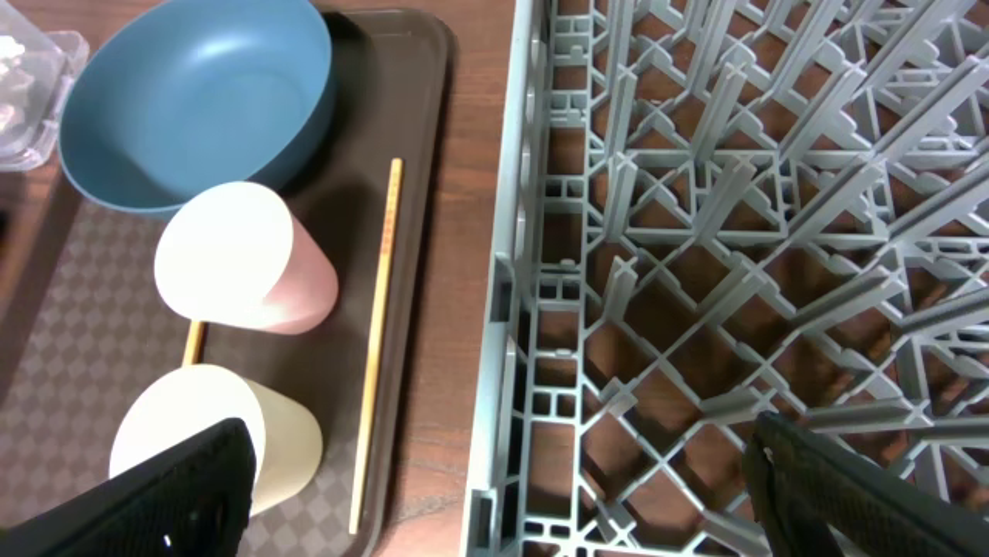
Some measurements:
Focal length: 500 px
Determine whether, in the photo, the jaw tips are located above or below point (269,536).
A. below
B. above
B

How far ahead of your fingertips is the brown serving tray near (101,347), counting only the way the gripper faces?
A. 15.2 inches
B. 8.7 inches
B

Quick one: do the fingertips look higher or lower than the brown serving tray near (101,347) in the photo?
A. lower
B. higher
A

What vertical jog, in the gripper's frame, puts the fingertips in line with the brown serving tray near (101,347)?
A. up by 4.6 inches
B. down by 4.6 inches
B

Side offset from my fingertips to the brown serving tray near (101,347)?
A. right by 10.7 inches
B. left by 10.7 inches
B

